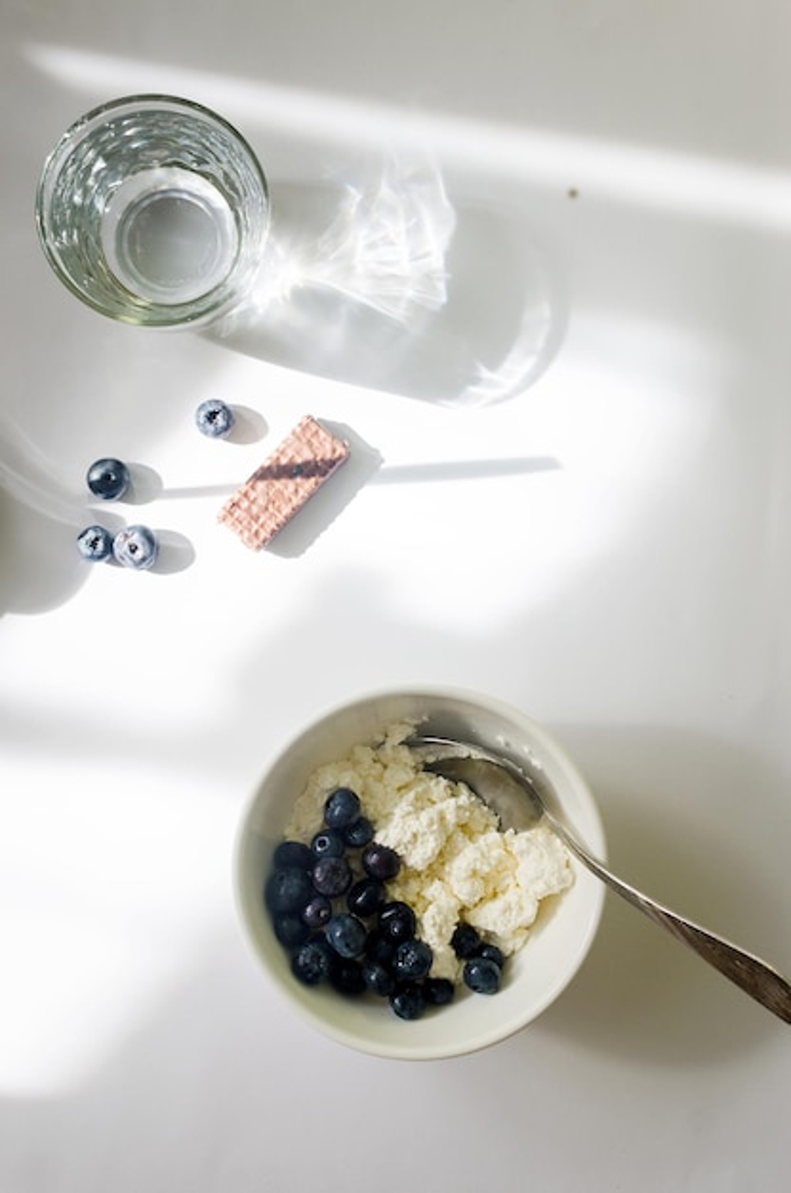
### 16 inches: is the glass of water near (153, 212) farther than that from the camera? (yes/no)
yes

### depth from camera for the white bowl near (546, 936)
About 22.8 inches.

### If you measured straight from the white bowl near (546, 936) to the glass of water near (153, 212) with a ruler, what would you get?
My estimate is 11.7 inches.

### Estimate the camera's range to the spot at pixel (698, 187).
About 25.6 inches from the camera.

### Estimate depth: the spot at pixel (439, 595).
It's about 25.0 inches away.

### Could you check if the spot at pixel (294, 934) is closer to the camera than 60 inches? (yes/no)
yes

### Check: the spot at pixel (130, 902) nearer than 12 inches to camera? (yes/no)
no

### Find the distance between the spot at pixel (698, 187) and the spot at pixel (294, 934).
It comes to 12.1 inches.

